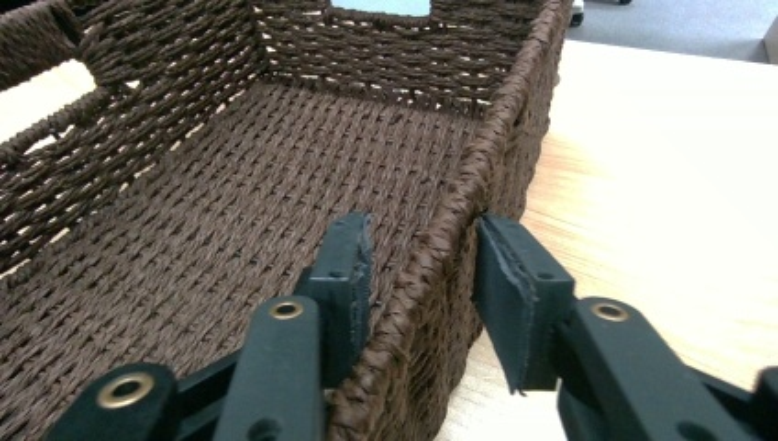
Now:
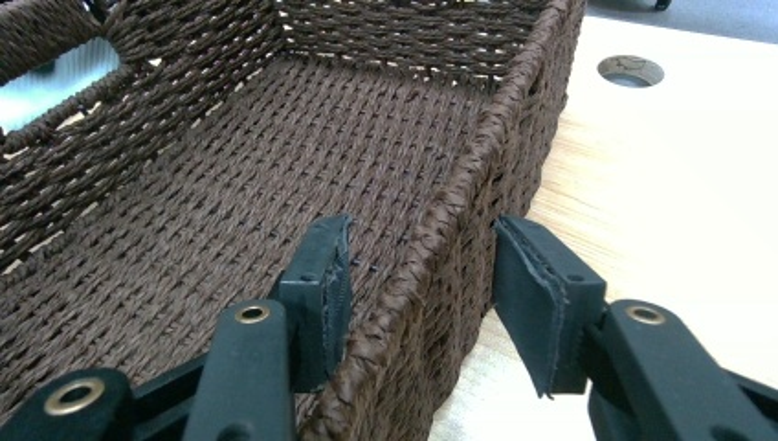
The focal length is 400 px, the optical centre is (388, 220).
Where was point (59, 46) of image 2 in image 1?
moved
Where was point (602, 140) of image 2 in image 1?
hidden
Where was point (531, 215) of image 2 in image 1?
hidden
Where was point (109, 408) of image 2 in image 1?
on the gripper
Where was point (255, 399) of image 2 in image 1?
on the gripper
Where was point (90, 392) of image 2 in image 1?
on the gripper
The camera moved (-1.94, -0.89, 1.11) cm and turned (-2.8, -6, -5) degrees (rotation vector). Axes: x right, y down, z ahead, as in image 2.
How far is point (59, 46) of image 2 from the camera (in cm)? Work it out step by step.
Same point in image 1: it moved, so can't triangulate
Estimated depth ≈ 23.1 cm
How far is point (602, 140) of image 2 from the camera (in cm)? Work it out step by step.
Same point in image 1: hidden, so can't triangulate
Estimated depth ≈ 27.4 cm
